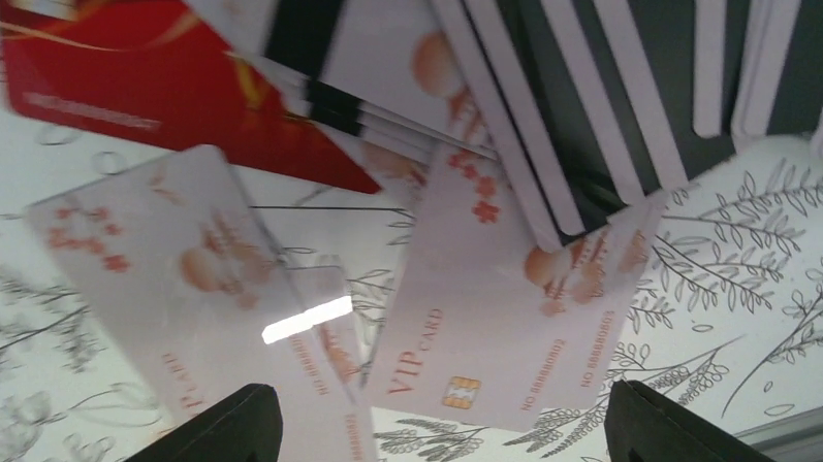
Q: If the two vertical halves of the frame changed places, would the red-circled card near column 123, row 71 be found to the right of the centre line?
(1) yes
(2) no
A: 1
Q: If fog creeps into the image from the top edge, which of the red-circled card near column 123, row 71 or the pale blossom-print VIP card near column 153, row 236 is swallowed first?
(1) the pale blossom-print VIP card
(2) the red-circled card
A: 2
